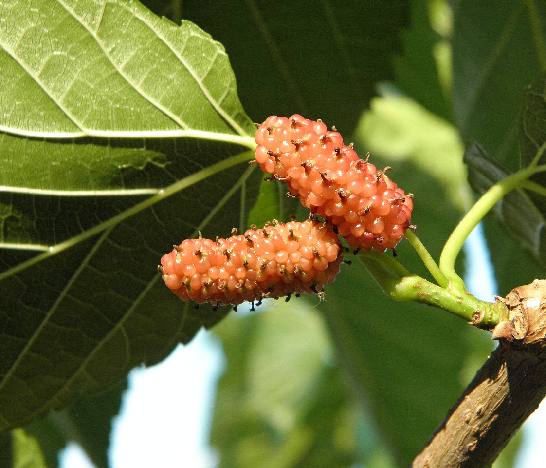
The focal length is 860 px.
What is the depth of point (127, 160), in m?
0.135
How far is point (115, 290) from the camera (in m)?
0.145
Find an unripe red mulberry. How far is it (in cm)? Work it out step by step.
Position in the image: (255, 263)
Edge pixels: (163, 277), (340, 252)
Size in pixels = √((340 - 163)² + (277 - 252)²) = 179 px
Physical size ≈ 2.5 cm
Distance from the camera = focal length · physical size / size in pixels = 860 · 2.5 / 179 = 12.0 cm
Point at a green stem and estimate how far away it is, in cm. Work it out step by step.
Position in the image: (435, 296)
Edge pixels: (358, 257), (504, 319)
Size in pixels = √((504 - 358)² + (319 - 257)²) = 159 px
Physical size ≈ 2.2 cm
Distance from the camera = focal length · physical size / size in pixels = 860 · 2.2 / 159 = 11.9 cm
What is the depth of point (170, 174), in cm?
13.8
